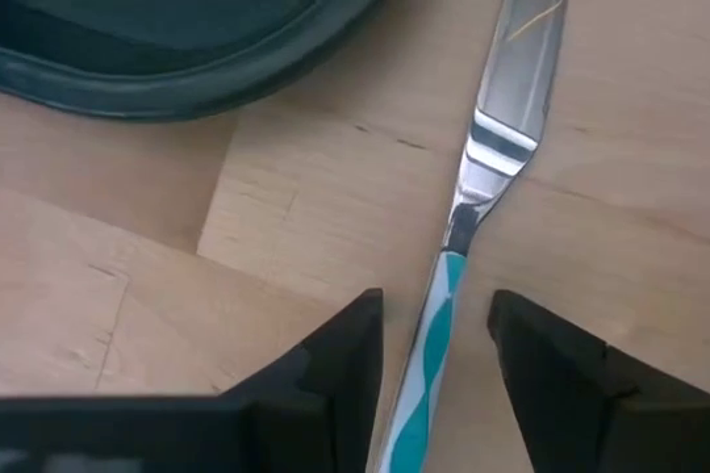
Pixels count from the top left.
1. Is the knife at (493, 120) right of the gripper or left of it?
Right!
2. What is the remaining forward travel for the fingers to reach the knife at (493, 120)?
1.2 centimetres forward.
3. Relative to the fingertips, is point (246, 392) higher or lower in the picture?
Lower.
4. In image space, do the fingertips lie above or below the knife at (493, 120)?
Below.
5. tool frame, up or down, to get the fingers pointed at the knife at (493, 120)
Up.
